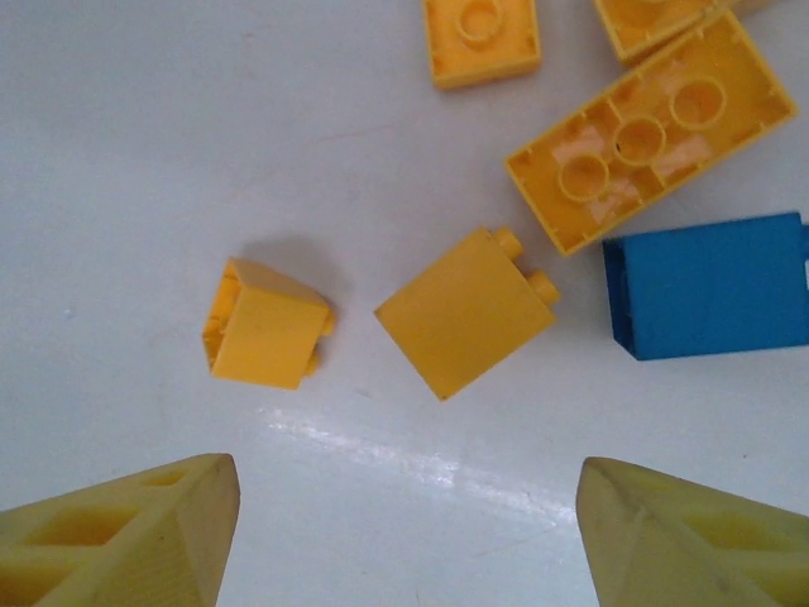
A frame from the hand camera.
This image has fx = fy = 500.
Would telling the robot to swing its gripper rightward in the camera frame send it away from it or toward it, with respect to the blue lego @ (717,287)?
toward it
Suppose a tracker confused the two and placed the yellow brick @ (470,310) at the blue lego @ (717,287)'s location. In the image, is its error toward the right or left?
right
